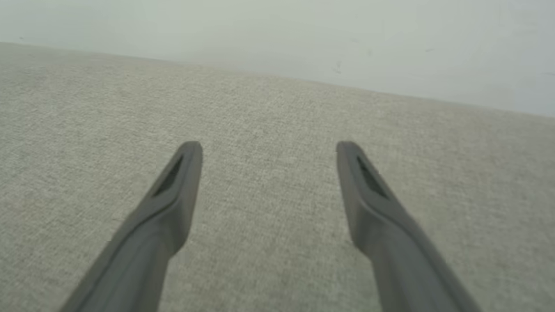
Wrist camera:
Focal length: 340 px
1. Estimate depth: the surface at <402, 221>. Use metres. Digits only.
0.079
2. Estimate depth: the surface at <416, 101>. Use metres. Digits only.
0.260
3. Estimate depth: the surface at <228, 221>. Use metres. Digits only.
0.146
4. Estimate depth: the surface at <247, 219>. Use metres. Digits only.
0.147
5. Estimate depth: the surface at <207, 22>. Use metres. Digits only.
0.491
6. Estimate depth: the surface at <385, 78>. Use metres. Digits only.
0.456
